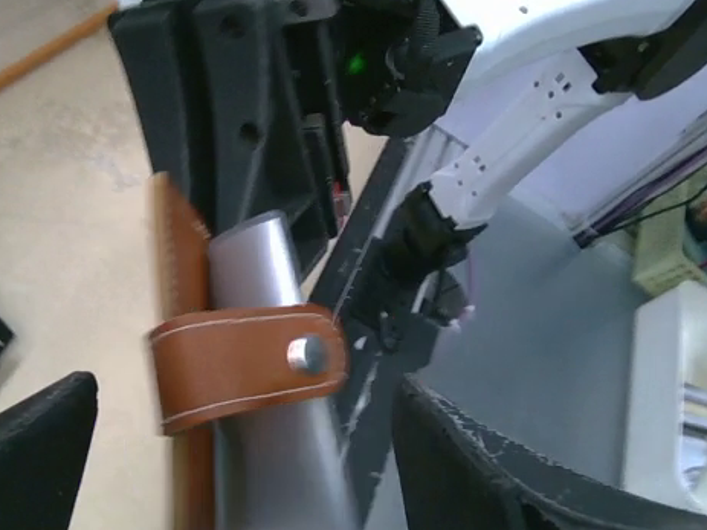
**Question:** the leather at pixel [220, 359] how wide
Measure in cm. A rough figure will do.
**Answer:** approx. 2cm

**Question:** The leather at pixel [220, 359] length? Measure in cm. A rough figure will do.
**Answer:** approx. 4cm

